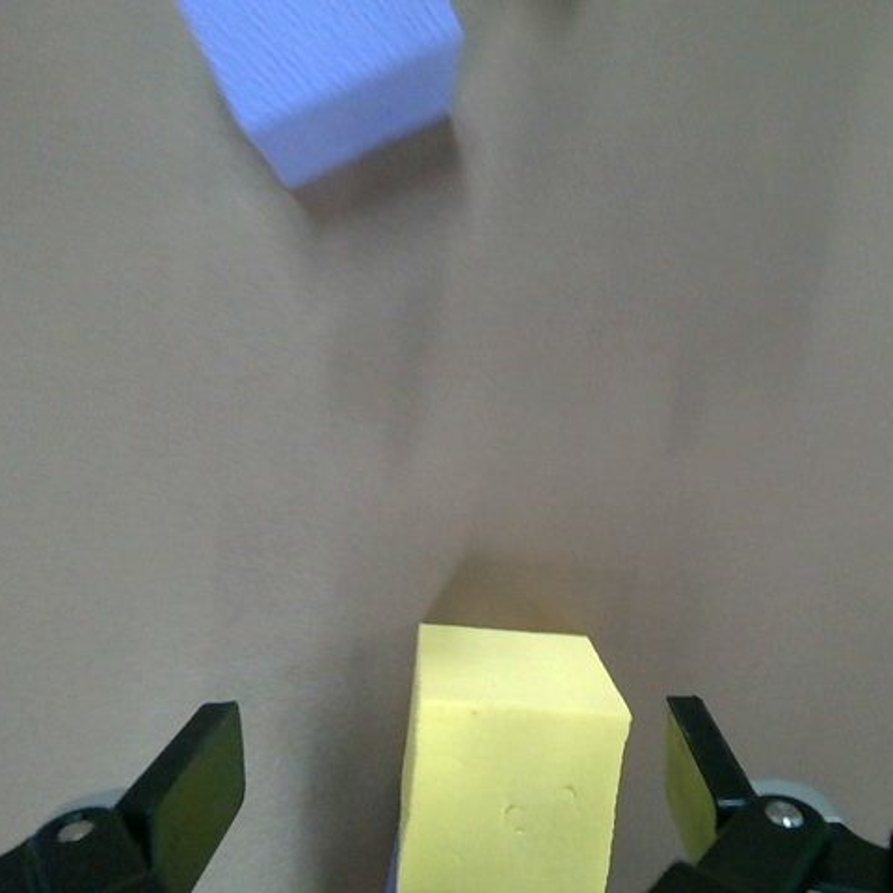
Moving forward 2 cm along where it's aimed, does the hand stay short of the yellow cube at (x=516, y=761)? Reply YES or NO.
YES
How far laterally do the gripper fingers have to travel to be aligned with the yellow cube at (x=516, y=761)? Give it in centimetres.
Right: 1.5 cm
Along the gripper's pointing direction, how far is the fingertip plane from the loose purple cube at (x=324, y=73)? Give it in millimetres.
Approx. 32 mm
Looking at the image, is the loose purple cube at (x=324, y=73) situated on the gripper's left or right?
Left
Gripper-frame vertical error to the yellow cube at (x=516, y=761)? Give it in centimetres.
Down: 3.2 cm
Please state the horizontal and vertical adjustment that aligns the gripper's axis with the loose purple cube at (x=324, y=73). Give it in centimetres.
Left: 3.3 cm and up: 15.1 cm
